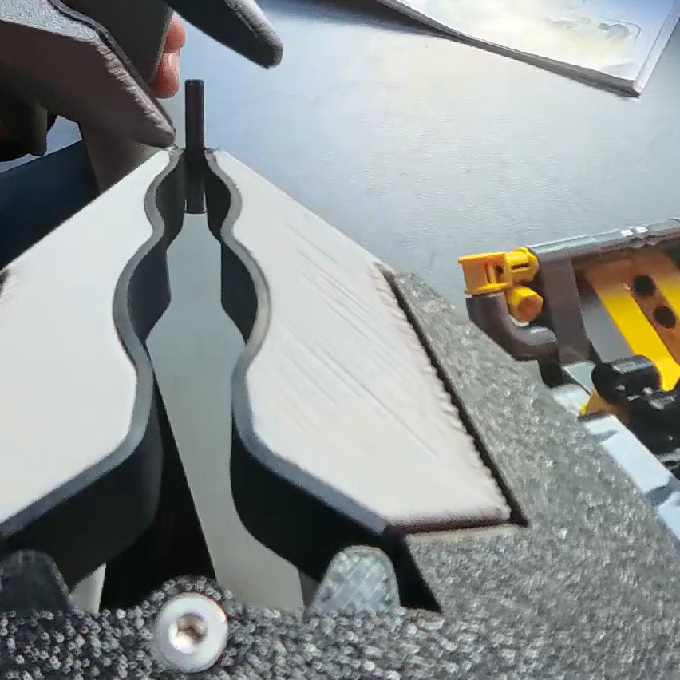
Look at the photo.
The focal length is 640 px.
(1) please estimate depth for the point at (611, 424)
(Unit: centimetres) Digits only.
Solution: 12.0
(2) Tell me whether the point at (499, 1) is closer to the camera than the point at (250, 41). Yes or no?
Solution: No.
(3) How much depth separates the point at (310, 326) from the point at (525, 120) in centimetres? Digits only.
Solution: 12.7
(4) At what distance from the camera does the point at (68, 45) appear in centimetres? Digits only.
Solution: 11.5
